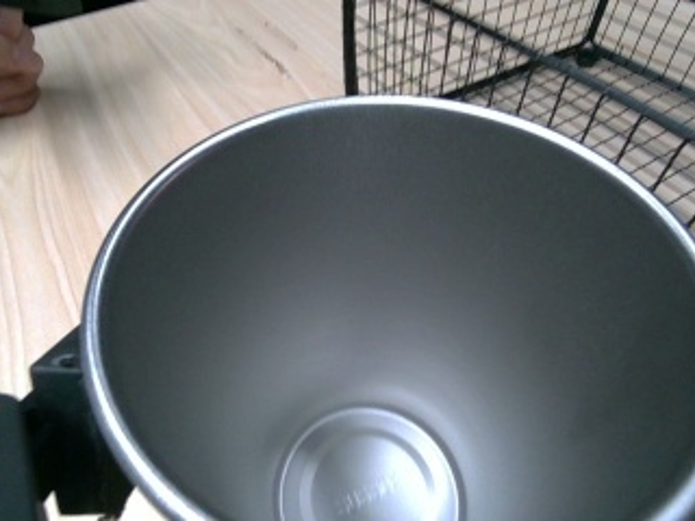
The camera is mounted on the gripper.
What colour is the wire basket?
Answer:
The wire basket is black.
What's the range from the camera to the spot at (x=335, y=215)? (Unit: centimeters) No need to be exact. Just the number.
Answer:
9
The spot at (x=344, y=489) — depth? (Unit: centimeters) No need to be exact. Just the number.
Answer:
11
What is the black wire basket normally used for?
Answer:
Storing or carrying things
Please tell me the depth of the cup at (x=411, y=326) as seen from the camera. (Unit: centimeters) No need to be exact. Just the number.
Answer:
11
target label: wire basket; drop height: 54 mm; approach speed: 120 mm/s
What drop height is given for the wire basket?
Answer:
54 mm
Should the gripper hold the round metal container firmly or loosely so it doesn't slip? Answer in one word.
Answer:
Firmly
